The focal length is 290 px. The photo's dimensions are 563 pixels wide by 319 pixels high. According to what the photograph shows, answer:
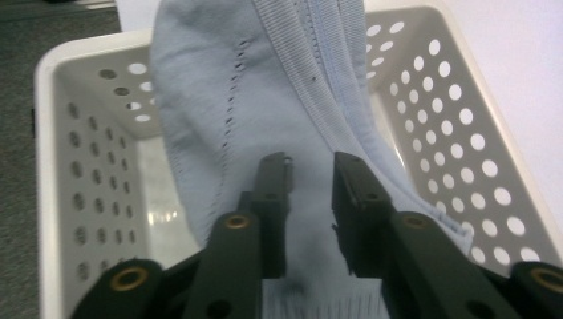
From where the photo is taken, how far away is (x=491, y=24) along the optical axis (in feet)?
0.88

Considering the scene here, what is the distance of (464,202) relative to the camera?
169 millimetres

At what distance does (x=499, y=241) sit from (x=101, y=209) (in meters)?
0.21

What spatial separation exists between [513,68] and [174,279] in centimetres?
32.0

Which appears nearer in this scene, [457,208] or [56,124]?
[56,124]

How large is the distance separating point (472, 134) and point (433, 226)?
11.4 cm

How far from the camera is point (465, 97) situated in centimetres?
15.4

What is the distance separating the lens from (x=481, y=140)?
5.89 inches

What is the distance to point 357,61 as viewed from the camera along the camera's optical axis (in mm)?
129

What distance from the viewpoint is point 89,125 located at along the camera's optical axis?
5.88 inches

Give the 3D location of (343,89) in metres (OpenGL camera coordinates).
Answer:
(0.024, 0.028, -0.114)

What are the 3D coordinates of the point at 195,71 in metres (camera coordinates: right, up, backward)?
(-0.029, 0.030, -0.097)

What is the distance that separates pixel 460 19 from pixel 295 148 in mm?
259

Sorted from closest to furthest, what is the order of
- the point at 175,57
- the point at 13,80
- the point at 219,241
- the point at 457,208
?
the point at 219,241 → the point at 175,57 → the point at 457,208 → the point at 13,80

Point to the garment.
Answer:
[266,100]

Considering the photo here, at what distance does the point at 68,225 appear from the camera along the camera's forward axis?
11.6cm

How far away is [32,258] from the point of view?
79.5 centimetres

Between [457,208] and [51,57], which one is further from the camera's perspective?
[457,208]
